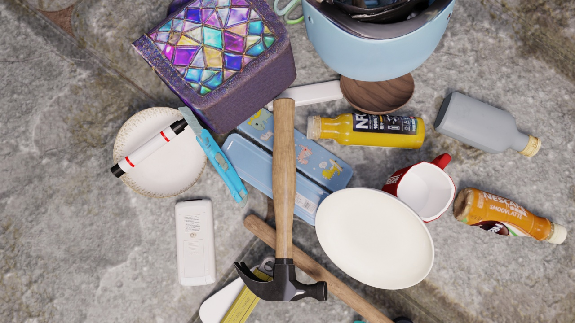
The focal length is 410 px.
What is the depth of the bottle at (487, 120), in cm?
68.0
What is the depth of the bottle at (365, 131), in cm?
67.5
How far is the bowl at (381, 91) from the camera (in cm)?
68.2
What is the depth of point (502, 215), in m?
0.627
